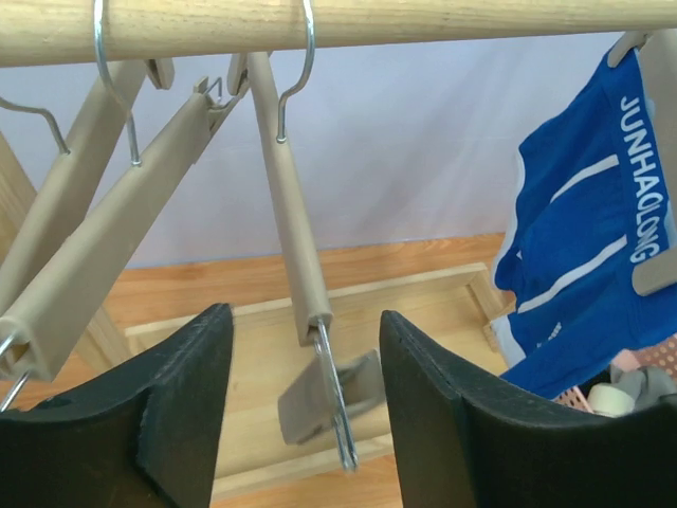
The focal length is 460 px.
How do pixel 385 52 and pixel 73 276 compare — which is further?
pixel 385 52

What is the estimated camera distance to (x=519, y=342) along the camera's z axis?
1.419ft

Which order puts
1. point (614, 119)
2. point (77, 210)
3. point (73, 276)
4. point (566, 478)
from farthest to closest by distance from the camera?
point (614, 119), point (77, 210), point (73, 276), point (566, 478)

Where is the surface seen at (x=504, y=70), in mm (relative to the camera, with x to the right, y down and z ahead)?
(204, -228, 583)

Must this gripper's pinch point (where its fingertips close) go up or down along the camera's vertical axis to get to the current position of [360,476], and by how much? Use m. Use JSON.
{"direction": "down", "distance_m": 0.272}

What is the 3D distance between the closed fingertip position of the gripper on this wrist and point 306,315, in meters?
0.03

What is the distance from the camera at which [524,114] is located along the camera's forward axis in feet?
2.15

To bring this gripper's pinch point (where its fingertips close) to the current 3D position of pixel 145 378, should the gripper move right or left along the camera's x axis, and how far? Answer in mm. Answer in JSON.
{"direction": "left", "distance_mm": 25}

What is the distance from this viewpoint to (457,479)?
0.07 meters

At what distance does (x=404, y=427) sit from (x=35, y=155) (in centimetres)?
56.7

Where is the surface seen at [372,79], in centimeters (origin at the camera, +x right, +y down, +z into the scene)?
(3.9, -20.6, 54.7)

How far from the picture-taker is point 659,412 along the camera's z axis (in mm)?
37

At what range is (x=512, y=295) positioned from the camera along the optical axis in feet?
2.37

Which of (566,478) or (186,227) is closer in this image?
(566,478)

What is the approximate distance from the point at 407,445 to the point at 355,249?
2.329 feet

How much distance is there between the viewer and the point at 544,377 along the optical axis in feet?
1.06

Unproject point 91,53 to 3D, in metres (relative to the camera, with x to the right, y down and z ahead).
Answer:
(-0.083, -0.067, 0.146)

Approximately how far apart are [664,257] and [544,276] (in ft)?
0.48

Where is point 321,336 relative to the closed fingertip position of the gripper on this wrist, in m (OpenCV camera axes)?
(0.005, 0.011, 0.027)

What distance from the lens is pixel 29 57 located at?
0.14 meters

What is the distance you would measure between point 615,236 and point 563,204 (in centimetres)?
7.7

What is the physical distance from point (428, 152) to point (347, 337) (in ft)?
0.98

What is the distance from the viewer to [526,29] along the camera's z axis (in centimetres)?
19.9

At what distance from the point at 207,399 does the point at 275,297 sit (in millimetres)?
621

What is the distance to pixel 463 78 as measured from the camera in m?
0.58

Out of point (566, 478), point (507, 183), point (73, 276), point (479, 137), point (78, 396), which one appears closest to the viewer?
point (566, 478)

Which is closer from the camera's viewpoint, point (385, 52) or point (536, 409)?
point (536, 409)
